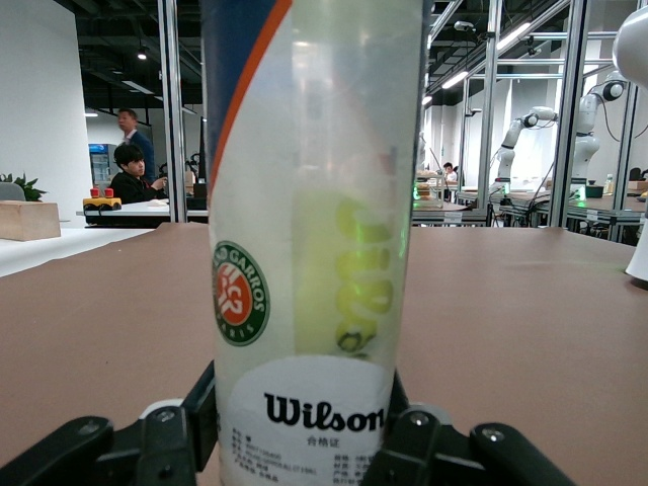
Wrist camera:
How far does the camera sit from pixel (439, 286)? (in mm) It's about 560 mm away.
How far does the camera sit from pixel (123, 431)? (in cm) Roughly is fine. Maybe 12 cm.
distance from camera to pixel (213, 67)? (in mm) Looks like 94 mm.
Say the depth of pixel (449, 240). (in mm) It's roughly 955 mm from the lens.
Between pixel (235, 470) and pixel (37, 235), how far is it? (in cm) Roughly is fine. Looks like 117 cm.
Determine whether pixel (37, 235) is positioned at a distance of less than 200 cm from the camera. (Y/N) Y
